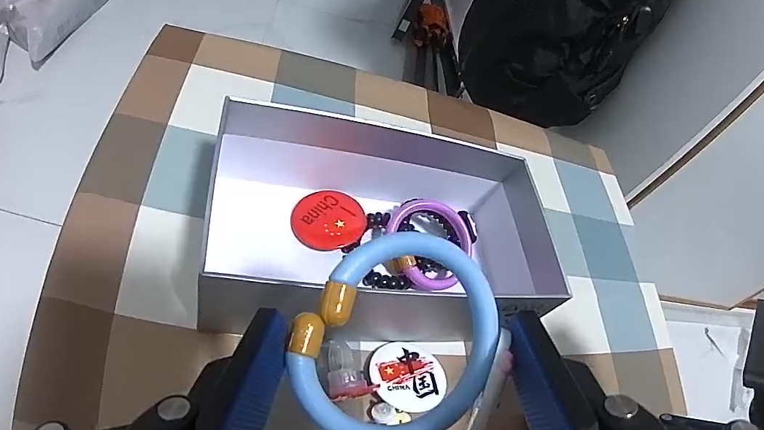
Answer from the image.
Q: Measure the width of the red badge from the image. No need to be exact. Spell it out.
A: Forty-two millimetres.
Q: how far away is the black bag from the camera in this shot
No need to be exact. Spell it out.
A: Four hundred seventy-two millimetres.
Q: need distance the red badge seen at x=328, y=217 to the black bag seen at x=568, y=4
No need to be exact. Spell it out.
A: Four hundred fifteen millimetres.
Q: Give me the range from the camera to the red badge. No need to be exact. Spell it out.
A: Two hundred fifty-three millimetres.
